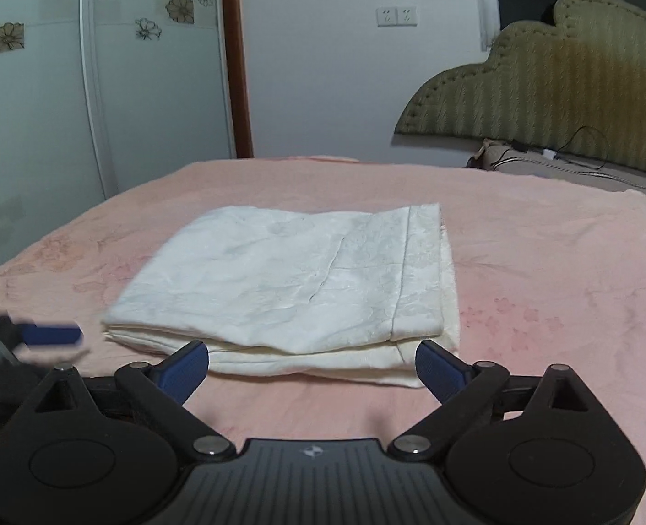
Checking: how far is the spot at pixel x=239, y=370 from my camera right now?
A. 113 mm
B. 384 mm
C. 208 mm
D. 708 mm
C. 208 mm
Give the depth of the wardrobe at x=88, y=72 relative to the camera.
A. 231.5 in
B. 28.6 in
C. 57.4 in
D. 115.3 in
B. 28.6 in
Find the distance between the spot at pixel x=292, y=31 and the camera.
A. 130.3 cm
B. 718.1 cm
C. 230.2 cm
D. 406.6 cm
A. 130.3 cm
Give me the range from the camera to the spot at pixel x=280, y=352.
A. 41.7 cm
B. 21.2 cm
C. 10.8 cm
B. 21.2 cm
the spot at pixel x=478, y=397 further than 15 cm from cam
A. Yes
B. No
B. No
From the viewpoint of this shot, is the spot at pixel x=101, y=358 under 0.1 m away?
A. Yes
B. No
B. No
